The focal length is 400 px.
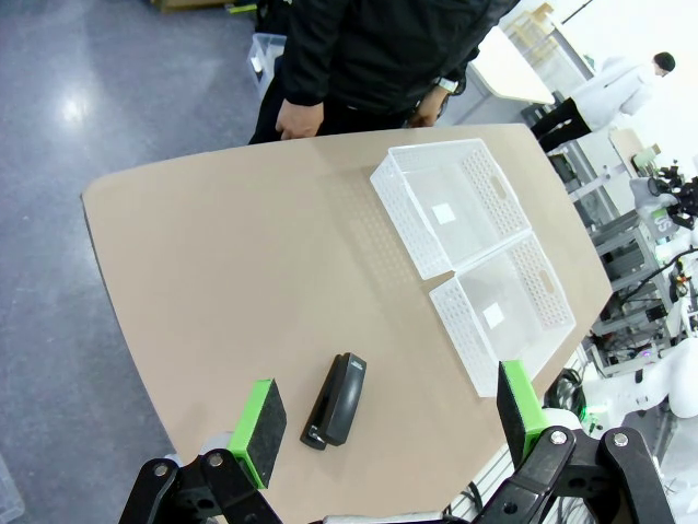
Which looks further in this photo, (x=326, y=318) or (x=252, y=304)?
(x=326, y=318)

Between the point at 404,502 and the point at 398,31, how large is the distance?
2.416 feet

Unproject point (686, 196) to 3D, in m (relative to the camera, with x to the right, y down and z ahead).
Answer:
(0.711, -0.141, 0.611)

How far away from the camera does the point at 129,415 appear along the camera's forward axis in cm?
104.5

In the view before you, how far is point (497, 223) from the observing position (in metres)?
0.777

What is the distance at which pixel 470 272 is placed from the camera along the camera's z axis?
27.34 inches

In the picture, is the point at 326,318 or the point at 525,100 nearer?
the point at 326,318

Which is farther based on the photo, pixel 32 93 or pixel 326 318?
pixel 32 93

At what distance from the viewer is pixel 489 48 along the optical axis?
4.163 feet

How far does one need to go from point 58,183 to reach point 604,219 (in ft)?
11.955

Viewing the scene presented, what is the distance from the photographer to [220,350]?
1.394 feet

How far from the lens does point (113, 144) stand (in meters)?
1.326

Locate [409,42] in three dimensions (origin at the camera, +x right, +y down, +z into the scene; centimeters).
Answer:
(10.7, -39.0, 62.5)

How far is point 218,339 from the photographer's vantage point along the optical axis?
1.406ft

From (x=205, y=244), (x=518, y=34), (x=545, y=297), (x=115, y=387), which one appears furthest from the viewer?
(x=518, y=34)

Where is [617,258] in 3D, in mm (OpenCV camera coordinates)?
(1856, -29, 2311)

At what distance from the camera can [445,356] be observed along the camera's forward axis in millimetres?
594

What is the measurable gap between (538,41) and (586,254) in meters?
2.923

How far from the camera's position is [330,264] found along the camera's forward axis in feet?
1.790

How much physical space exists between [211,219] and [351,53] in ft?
1.348

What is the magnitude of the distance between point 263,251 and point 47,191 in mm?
1190

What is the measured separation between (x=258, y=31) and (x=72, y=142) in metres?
1.198

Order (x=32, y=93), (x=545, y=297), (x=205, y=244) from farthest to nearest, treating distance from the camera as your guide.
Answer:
(x=32, y=93)
(x=545, y=297)
(x=205, y=244)
